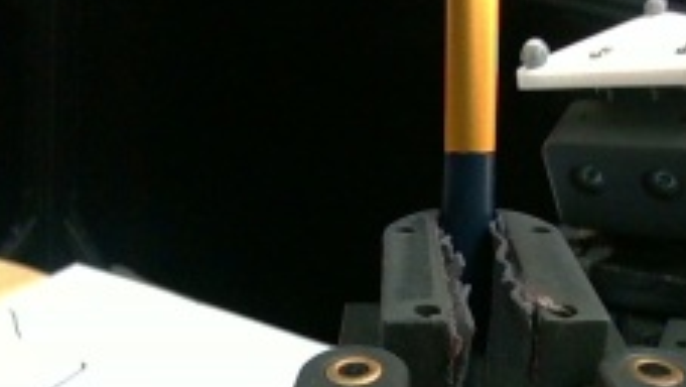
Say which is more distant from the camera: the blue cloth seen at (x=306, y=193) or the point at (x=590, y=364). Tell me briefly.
I can't spot any blue cloth.

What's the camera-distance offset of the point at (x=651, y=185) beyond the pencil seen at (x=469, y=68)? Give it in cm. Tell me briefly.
Estimated 6.4 centimetres.

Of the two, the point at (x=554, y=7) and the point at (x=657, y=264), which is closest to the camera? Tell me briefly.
The closer one is the point at (x=657, y=264).

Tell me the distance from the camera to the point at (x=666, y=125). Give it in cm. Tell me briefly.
About 15.7 centimetres from the camera.

